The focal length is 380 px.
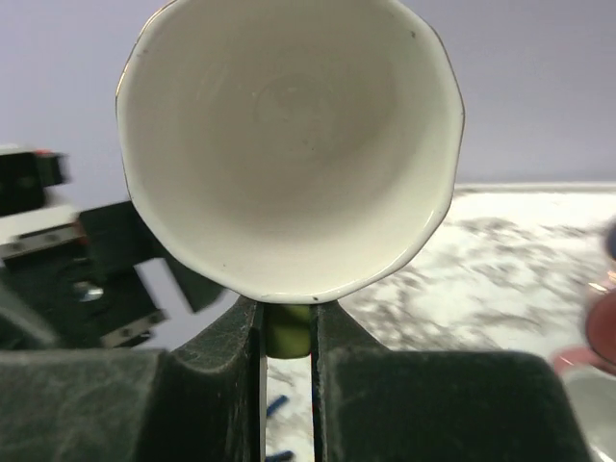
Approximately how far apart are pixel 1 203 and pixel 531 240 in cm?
64.3

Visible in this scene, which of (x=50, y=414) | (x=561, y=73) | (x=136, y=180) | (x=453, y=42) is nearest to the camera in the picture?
(x=50, y=414)

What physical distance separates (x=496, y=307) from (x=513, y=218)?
17.0cm

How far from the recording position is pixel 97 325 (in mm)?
243

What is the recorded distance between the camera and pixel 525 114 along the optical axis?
0.554 meters

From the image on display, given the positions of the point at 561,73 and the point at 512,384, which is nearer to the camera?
the point at 512,384

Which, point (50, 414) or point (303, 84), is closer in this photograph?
point (50, 414)

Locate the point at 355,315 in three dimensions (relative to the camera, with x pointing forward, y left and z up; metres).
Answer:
(0.715, -0.085, -0.154)

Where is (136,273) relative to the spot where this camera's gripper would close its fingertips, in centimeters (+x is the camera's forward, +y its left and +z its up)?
(12.6, 12.2, -1.0)

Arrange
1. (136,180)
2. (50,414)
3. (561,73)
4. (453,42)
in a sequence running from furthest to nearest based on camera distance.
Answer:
(453,42)
(561,73)
(136,180)
(50,414)

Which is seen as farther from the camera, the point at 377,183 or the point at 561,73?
the point at 561,73

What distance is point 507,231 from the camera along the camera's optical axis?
62.0 centimetres

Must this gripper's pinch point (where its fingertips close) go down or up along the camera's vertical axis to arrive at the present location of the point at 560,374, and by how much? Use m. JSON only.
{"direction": "down", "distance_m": 0.113}

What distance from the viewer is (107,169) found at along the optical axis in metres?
0.700

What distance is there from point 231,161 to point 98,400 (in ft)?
0.308

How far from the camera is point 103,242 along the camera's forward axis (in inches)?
10.28

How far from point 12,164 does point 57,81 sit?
1.642 ft

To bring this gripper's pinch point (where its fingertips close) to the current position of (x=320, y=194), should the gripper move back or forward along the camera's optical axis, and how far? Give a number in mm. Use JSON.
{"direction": "back", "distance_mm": 30}

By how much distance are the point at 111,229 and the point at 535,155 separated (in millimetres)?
619

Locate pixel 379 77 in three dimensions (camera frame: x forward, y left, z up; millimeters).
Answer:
(105, -19, 44)

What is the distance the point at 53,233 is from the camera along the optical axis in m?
0.251

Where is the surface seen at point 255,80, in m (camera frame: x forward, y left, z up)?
(0.112, 0.017, 0.046)

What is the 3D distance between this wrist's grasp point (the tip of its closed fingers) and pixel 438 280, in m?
0.548

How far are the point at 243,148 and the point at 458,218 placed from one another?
66.3 centimetres

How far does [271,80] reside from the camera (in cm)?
11.3

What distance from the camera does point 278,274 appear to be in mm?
107

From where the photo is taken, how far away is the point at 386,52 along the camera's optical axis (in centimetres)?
9.8
